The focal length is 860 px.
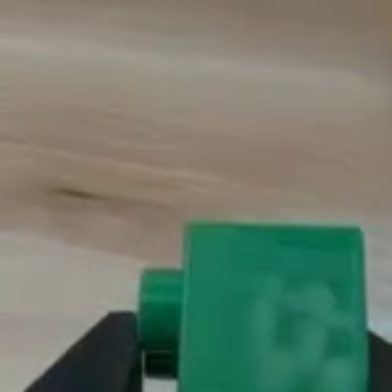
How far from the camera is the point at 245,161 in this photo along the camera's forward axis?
0.158 m

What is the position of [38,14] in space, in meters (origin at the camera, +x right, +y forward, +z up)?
(-0.035, 0.187, 0.040)

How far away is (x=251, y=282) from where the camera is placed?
9.0 centimetres

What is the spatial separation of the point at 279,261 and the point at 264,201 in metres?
0.063

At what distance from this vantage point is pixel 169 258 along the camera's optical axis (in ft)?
0.502

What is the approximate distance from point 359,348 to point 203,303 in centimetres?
1.6

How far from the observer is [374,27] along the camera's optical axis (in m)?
0.165

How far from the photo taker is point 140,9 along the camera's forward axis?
0.180 m

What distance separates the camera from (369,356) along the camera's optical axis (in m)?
0.091

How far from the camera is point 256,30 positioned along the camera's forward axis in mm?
171

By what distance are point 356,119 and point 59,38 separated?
0.067m

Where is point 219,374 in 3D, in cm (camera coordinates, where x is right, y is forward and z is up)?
(0.2, 8.6, -1.8)

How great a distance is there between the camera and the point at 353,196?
0.151 meters

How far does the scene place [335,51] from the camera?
6.49 inches

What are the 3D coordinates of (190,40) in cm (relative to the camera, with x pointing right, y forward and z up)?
(-0.1, 17.4, 3.1)
